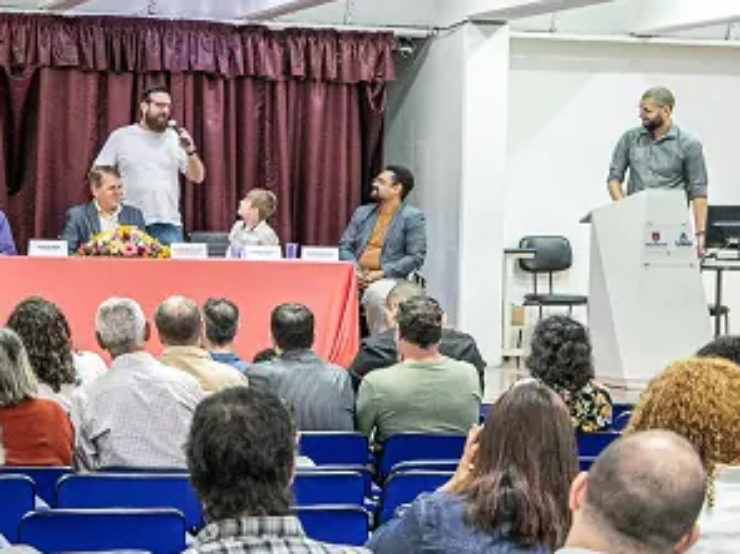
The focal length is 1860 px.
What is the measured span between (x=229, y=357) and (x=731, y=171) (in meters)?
8.06

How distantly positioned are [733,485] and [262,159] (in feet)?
32.9

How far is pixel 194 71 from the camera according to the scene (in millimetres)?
13401

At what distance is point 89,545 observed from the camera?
4.38 m

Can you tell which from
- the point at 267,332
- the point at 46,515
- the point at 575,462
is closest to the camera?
the point at 575,462

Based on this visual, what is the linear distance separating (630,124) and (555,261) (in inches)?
55.0

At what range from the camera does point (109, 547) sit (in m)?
4.39

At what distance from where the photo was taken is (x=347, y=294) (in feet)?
34.8

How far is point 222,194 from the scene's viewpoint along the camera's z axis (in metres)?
13.5

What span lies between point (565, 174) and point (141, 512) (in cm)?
1025

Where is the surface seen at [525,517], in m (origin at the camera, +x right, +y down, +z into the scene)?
(0.30, 0.46, 3.56)

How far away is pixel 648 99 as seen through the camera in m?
10.8

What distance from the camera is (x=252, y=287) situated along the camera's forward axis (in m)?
10.3

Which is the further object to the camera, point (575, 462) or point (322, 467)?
point (322, 467)

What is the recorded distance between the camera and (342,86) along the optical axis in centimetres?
1379

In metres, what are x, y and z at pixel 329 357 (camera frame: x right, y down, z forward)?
(-0.23, 0.46, 10.57)

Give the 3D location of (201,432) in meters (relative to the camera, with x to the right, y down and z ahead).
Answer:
(-0.29, 0.27, 3.19)

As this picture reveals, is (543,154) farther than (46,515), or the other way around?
(543,154)

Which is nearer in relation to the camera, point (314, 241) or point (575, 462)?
point (575, 462)

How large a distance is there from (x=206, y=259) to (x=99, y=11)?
358 cm

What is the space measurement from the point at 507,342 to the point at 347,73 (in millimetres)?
2292

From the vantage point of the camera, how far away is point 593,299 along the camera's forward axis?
35.6 feet

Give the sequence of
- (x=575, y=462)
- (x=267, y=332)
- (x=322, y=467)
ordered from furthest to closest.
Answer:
(x=267, y=332), (x=322, y=467), (x=575, y=462)
